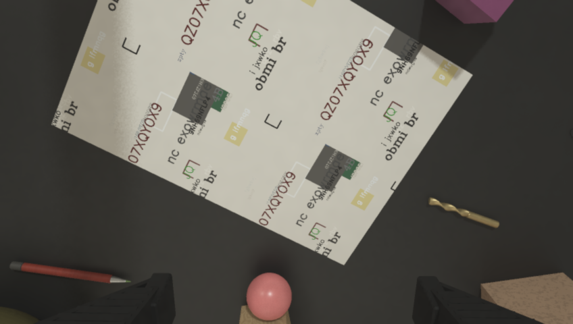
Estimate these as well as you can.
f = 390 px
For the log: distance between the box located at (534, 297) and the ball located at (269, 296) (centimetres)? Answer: Around 24.8 cm
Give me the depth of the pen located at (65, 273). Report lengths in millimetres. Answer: Around 380 mm
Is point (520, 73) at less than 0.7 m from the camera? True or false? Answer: True
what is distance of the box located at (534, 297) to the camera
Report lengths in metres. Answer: Around 0.369 m
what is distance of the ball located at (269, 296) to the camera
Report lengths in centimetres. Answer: Around 35.4 cm
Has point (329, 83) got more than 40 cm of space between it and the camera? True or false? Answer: False
